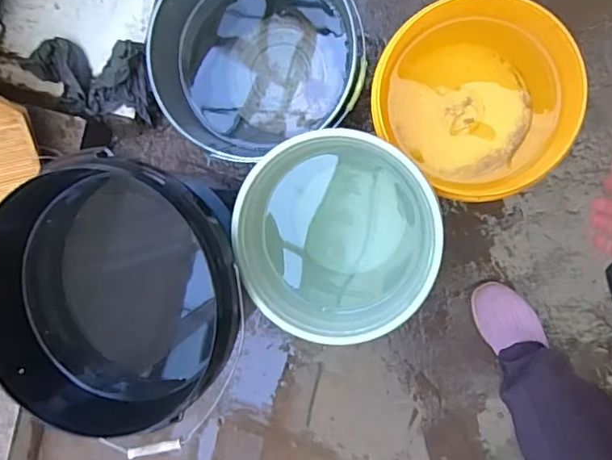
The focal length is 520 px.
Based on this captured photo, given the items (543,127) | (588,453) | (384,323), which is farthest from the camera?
(543,127)

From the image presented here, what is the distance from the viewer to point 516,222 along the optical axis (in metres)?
0.896

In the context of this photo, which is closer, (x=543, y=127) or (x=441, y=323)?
(x=543, y=127)

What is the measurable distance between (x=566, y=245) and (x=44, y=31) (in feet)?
3.304

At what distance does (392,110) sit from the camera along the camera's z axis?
875mm

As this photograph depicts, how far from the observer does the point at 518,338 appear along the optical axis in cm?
88.9

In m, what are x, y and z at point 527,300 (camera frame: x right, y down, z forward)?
(0.386, 0.122, 0.910)

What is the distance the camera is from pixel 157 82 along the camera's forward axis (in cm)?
73.0

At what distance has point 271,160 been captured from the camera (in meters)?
0.663

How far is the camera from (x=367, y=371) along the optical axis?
38.58 inches

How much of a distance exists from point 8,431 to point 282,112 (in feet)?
2.576

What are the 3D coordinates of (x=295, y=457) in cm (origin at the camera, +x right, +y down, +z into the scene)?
(-1.9, 42.5, 101.7)

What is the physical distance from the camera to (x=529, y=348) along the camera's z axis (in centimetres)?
84.9

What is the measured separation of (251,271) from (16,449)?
0.714 m

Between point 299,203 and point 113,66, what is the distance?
39.6 cm

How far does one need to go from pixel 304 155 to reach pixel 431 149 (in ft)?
0.977

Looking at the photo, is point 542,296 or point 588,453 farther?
point 542,296

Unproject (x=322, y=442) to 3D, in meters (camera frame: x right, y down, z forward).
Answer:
(0.032, 0.395, 1.009)

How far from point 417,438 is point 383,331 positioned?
0.417 m

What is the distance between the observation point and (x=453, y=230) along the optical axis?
942 mm

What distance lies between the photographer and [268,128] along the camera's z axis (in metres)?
0.900

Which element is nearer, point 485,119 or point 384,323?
point 384,323

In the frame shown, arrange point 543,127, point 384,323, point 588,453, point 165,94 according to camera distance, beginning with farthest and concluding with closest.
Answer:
point 543,127 → point 165,94 → point 384,323 → point 588,453
